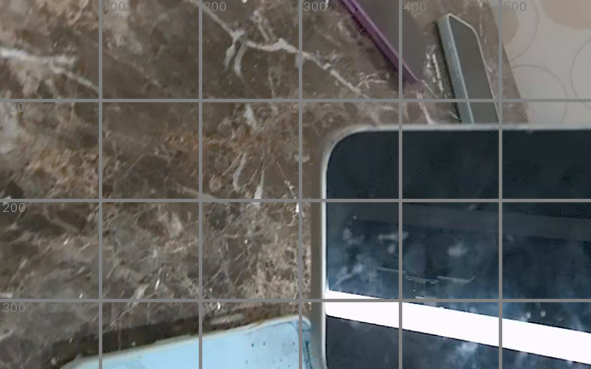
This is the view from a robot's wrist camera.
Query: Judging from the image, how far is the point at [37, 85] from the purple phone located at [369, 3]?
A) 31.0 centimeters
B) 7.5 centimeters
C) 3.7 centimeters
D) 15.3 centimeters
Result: A) 31.0 centimeters
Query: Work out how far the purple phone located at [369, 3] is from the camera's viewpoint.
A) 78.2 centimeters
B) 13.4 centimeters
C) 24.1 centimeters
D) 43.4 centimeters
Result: D) 43.4 centimeters
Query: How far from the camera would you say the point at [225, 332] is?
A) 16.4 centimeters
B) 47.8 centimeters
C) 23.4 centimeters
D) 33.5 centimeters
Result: C) 23.4 centimeters
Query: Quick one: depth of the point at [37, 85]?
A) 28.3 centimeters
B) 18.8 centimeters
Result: B) 18.8 centimeters
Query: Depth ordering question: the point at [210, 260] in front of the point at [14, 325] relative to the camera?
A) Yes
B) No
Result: B) No
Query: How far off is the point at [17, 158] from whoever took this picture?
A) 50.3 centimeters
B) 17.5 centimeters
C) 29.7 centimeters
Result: B) 17.5 centimeters
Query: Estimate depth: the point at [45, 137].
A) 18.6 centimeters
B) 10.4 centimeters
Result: A) 18.6 centimeters
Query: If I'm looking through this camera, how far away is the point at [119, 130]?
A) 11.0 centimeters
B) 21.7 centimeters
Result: B) 21.7 centimeters
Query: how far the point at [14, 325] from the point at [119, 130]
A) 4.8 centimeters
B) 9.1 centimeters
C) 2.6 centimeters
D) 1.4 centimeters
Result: B) 9.1 centimeters
